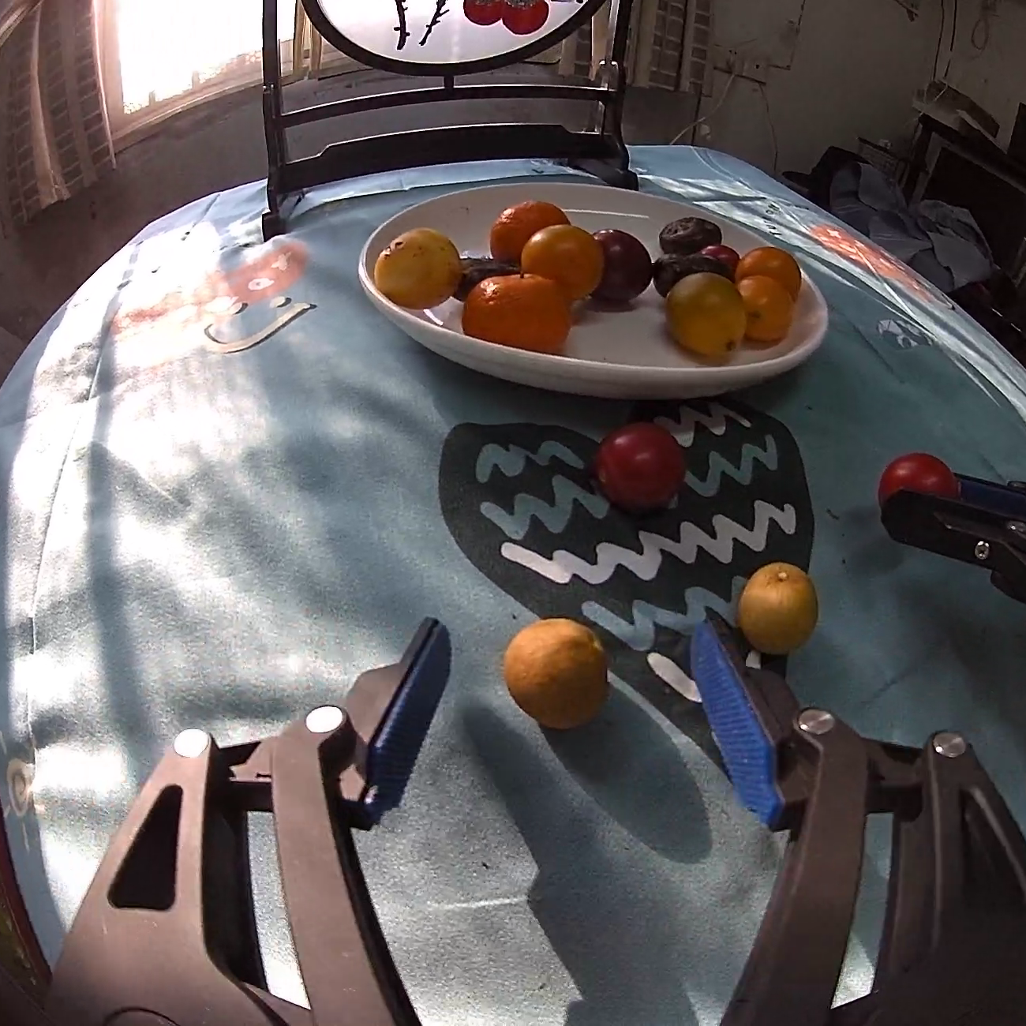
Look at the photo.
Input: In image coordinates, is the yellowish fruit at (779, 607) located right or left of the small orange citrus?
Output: right
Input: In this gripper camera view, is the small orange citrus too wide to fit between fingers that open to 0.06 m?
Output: no
